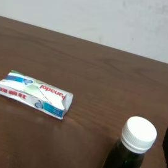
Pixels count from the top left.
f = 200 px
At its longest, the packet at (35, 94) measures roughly 4.9 inches.
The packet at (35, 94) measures 1.8 inches across.
